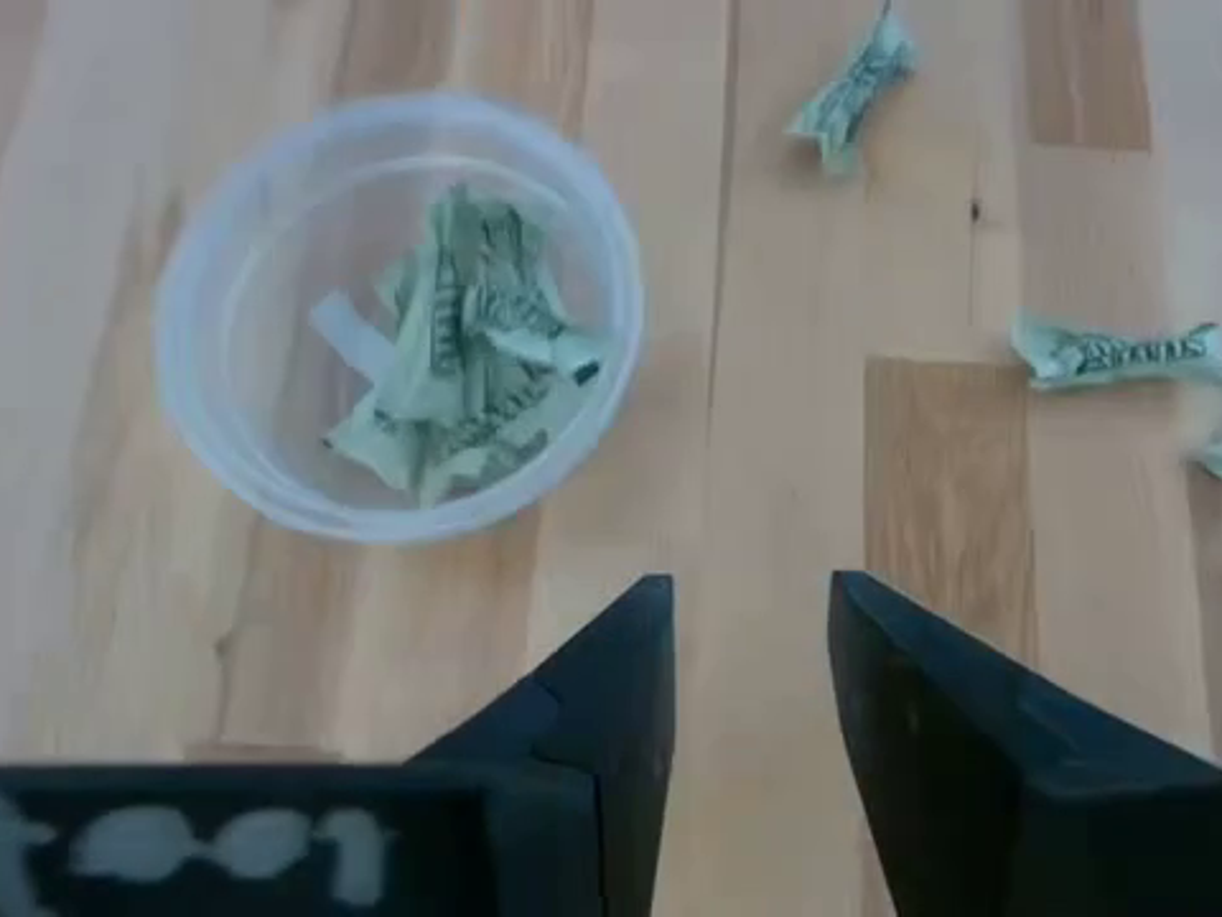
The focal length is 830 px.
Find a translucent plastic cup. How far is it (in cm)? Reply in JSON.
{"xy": [309, 217], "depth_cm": 20.5}
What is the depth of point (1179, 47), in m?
0.266
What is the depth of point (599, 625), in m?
0.088
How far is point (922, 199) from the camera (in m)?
0.250
